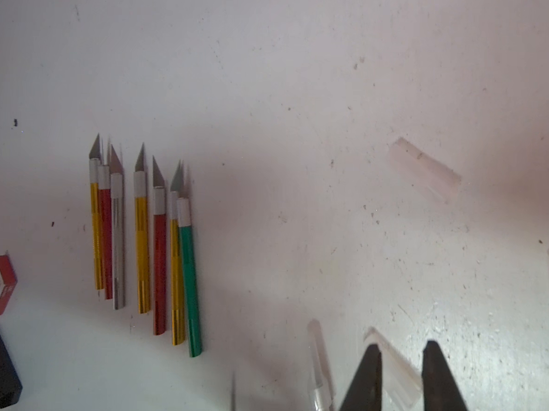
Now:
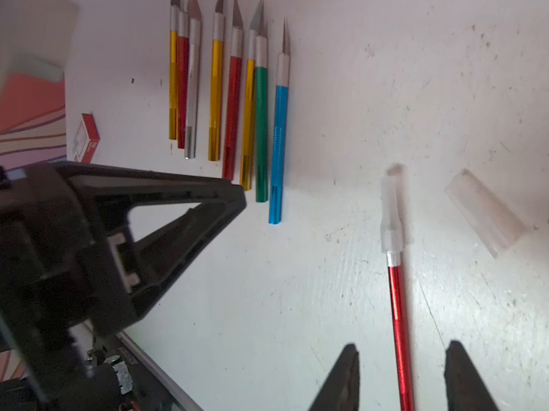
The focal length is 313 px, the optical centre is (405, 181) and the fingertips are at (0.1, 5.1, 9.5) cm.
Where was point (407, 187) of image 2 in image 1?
[326, 341]
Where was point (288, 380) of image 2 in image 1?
out of view
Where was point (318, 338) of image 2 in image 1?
out of view
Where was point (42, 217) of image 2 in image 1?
out of view
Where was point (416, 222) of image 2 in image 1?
[339, 375]
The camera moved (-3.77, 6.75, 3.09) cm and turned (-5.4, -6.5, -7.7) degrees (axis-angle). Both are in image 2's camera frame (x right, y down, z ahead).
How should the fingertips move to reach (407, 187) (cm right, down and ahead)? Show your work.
Match in image 1: (326, 341)
Lens distortion: small, but non-square pixels can throw off triangulation
Estimated depth ≈ 18.1 cm
Right of the camera = (x - centre x) · depth / focal length = (407 - 405) · 18.1 / 313 = 0.1 cm
Down from the camera = (y - centre y) · depth / focal length = (187 - 181) · 18.1 / 313 = 0.3 cm
From the fingertips = (right, down, depth) - fingertips = (0.1, 0.3, 18.1) - (0.1, 5.1, 9.5) = (0.0, -4.8, 8.6) cm
Would closing now pinch that exact spot? no
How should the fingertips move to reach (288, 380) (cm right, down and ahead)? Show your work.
Match in image 1: out of view, so can't triangulate
Estimated depth ≈ 24.3 cm
Right of the camera ≈ -9.1 cm
Down from the camera ≈ 14.4 cm
From the fingertips = (right, down, depth) - fingertips = (-9.1, 14.4, 24.3) - (0.1, 5.1, 9.5) = (-9.2, 9.3, 14.8) cm
Would closing now pinch that exact spot? no
